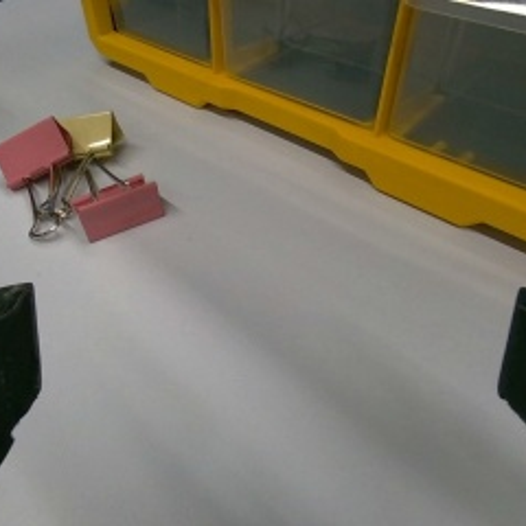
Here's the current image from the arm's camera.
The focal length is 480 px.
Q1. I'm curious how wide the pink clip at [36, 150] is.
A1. 26 millimeters

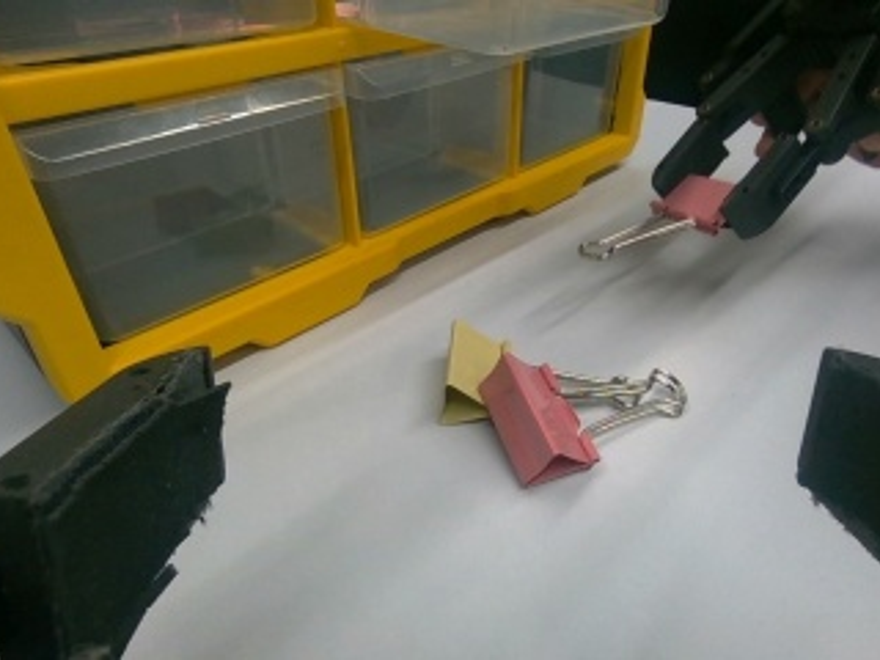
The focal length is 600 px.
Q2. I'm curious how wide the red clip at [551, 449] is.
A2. 27 millimeters

